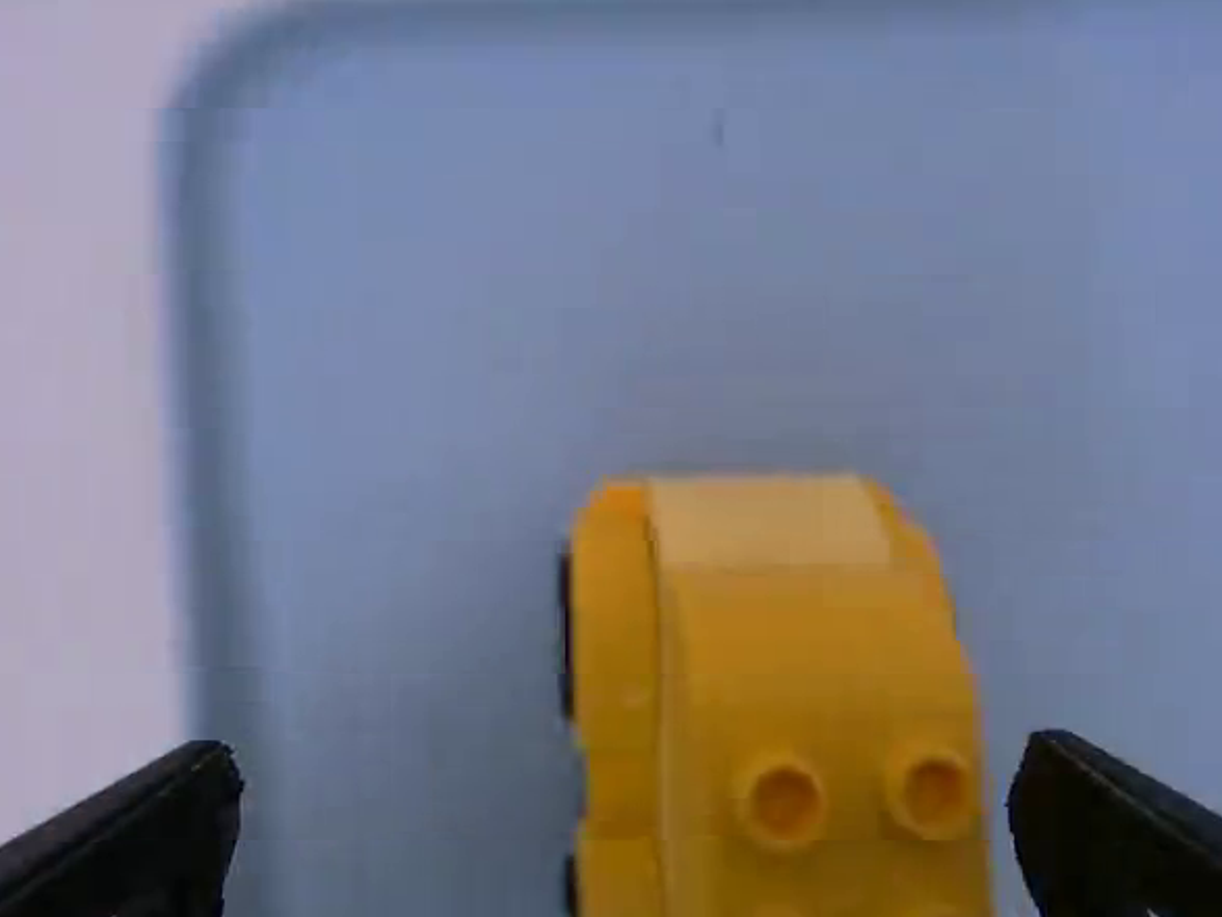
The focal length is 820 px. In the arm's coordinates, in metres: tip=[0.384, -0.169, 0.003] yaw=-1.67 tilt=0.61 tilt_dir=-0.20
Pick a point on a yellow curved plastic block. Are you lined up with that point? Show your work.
Yellow curved plastic block: pixel (778, 714)
Spot straight below the gripper: (614, 728)
Gap right in the picture ≈ 0.013 m
Gap up in the picture ≈ 0.010 m
Picture right, in the arm's axes = (cos(yaw), sin(yaw)) = (cos(-1.67), sin(-1.67)) = (-0.099, -0.995)
Picture up, in the arm's axes = (-sin(yaw), cos(yaw)) = (0.995, -0.099)
Move = gap right · picture right + gap up · picture up = 0.013 · (-0.099, -0.995) + 0.010 · (0.995, -0.099) = (0.009, -0.014) m
Target = tip + move = (0.384, -0.169) + (0.009, -0.014) = (0.393, -0.183) m
Distance to move = √(0.009² + (-0.014)²) = 0.017 m
Lined up (within 0.02 m)? 0.017 < 0.02, so yes
